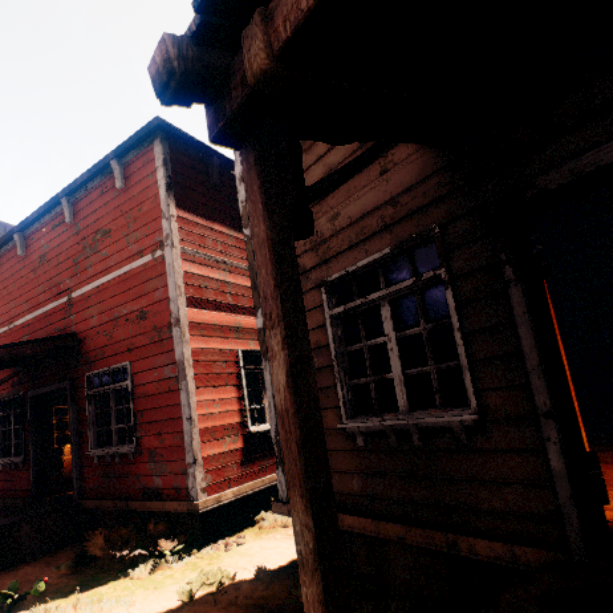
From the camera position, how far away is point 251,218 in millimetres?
2130

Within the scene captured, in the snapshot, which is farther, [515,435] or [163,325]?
[163,325]

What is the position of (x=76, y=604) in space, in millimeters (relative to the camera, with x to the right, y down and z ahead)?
(-2534, 3276, 4248)

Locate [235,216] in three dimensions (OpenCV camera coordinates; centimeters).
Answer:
(-146, -179, 860)

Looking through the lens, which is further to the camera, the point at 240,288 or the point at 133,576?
the point at 240,288

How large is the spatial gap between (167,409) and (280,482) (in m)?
2.50

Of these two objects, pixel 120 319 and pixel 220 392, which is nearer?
pixel 220 392

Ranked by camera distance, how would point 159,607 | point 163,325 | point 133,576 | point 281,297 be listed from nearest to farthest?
point 281,297 → point 159,607 → point 133,576 → point 163,325

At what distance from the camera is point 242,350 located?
7.69m

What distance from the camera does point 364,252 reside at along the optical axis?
13.4 feet

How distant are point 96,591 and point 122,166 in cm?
682

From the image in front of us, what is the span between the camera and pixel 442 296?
3.62 meters

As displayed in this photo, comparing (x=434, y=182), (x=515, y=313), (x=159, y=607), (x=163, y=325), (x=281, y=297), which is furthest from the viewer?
(x=163, y=325)

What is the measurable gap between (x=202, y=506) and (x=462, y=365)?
14.7 feet

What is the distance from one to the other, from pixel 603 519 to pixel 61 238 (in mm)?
9688

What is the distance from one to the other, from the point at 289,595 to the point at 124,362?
4716mm

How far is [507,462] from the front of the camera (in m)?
3.00

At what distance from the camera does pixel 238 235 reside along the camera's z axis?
8520 millimetres

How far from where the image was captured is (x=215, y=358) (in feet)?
23.1

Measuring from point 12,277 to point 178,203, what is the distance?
568 cm

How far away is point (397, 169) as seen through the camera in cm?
380

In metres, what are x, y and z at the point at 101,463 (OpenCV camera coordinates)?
(-3.75, 2.87, 7.26)

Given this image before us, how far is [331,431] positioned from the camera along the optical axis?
4.37m
